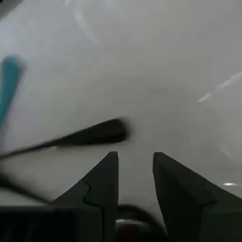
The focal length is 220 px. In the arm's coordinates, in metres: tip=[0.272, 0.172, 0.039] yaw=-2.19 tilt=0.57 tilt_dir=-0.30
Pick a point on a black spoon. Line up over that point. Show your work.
Black spoon: at (81, 137)
Going straight down, the gripper lands at: (144, 161)
Gap right in the image ≈ -0.046 m
Gap up in the image ≈ 0.019 m
Image right, in the arm's axes = (cos(yaw), sin(yaw)) = (cos(-2.19), sin(-2.19)) = (-0.580, -0.814)
Image up, in the arm's axes = (-sin(yaw), cos(yaw)) = (0.814, -0.580)
Move = gap right * image right + gap up * image up = -0.046 * (-0.580, -0.814) + 0.019 * (0.814, -0.580) = (0.042, 0.026) m
New position = tip + move = (0.272, 0.172) + (0.042, 0.026) = (0.314, 0.198) m
Length of the move = sqrt(0.042^2 + 0.026^2) = 0.049 m
Lined up before moving (within 0.02 m)? 0.049 >= 0.02, so no
